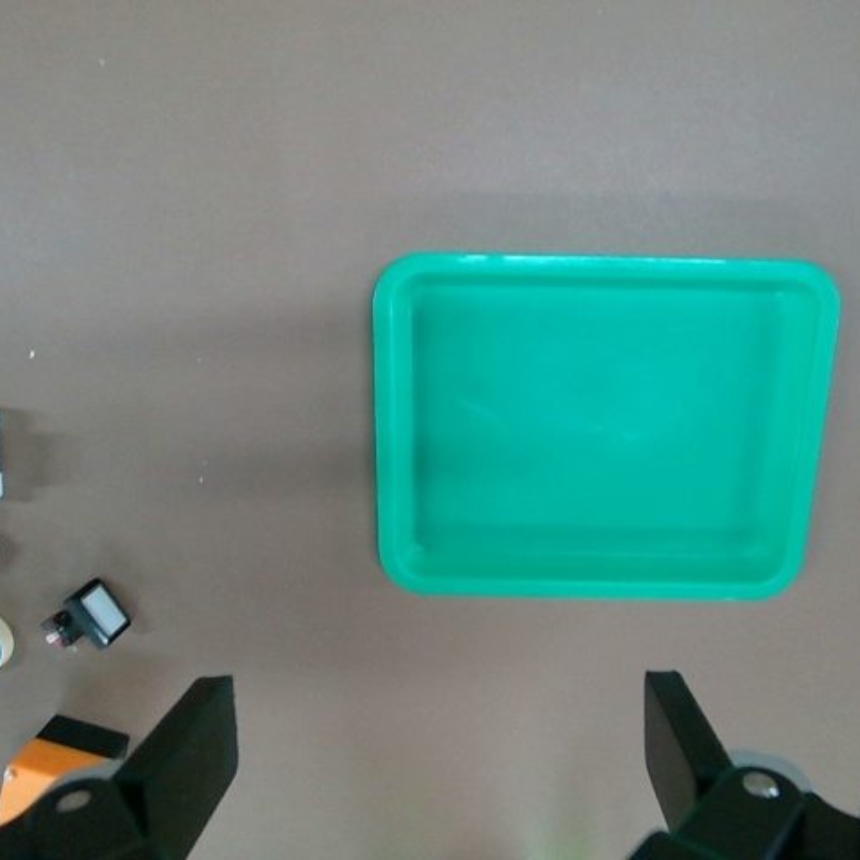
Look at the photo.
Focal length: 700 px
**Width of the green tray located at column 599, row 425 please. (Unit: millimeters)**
331 millimeters

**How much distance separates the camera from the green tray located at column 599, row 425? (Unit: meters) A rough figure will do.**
0.54 meters.

